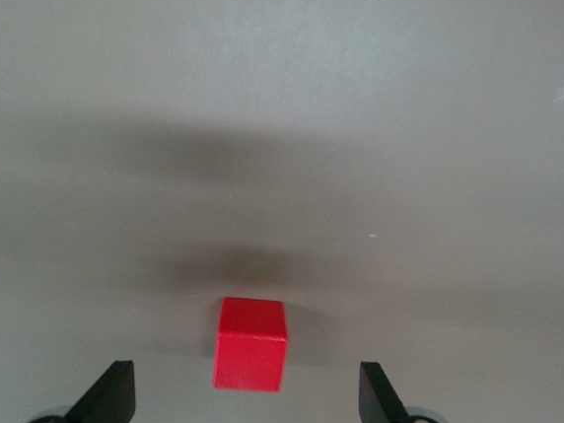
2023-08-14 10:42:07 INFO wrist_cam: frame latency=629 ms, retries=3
What's the depth to the red block near 250,345? A rough figure will do.
26 cm.

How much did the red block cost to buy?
I can't tell the red block's price from a photo.

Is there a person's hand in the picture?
No, there isn't one.

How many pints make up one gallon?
Eight pints

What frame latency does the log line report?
The log line reports a frame latency of 629 ms.

Does the spot at pixel 153,272 fall at a range of less than 70 cm from the camera? True or false?
True.

Need to know the nearer one: the spot at pixel 454,234 or the spot at pixel 498,394.
The spot at pixel 454,234.

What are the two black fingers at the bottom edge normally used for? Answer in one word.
Gripping

